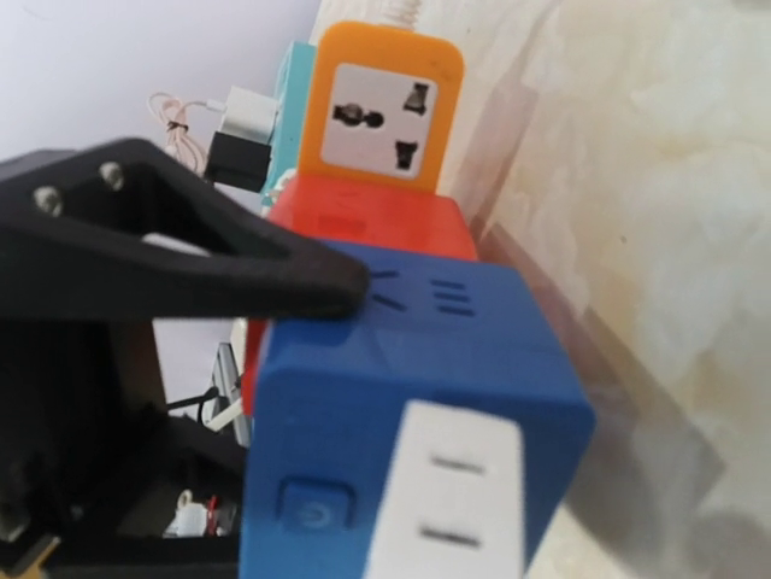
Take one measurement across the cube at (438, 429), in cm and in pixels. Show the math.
Actual span ≈ 5.6 cm
Opposite edges: (255, 405), (585, 449)
Apparent span = √((585 − 255)² + (449 − 405)²) = 333 px
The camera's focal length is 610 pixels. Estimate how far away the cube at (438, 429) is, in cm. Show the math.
Depth = focal length × actual span ÷ apparent span = 610 × 5.6 ÷ 333 = 10.3 cm
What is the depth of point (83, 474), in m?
0.152
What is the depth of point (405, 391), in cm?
9.6
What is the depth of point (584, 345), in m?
0.156
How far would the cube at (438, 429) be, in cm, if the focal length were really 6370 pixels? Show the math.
Depth = focal length × actual span ÷ apparent span = 6370 × 5.6 ÷ 333 = 107.1 cm
